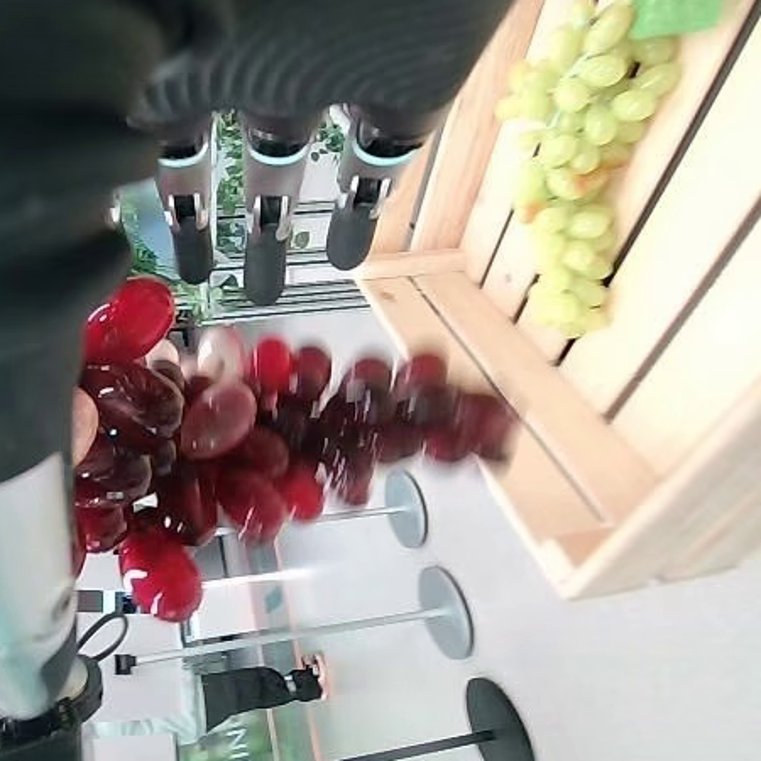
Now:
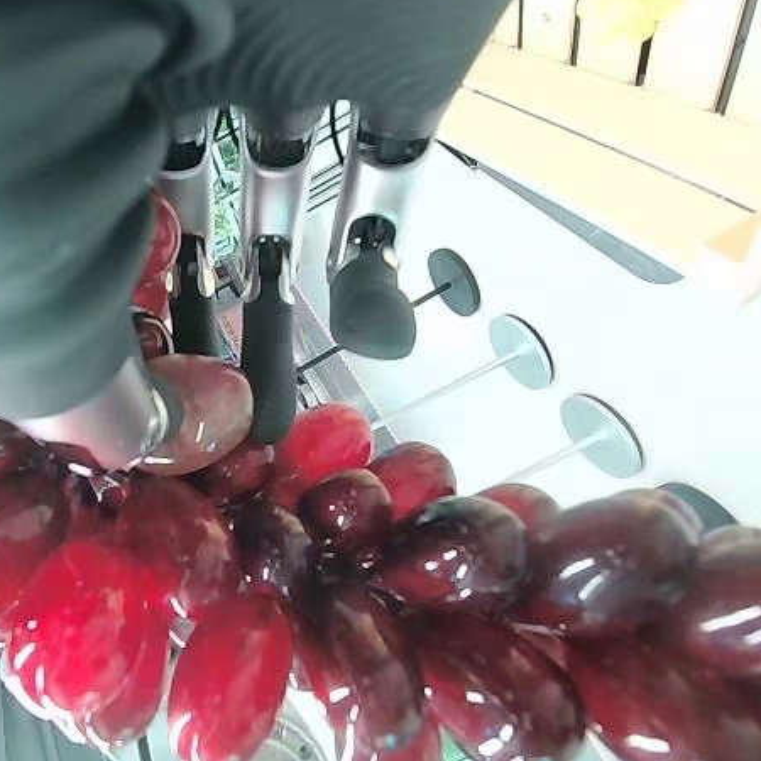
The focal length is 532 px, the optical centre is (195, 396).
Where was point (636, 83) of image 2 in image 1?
[554, 364]
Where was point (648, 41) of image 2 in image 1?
[573, 340]
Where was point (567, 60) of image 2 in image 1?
[512, 317]
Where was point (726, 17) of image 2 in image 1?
[638, 354]
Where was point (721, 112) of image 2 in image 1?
[608, 422]
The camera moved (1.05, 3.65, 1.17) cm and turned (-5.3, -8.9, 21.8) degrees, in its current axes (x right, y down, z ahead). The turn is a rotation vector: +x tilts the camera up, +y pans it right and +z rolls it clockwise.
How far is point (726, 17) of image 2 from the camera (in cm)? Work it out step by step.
In image 1: (638, 354)
Lens distortion: too large to triangulate
Estimated depth ≈ 28.4 cm
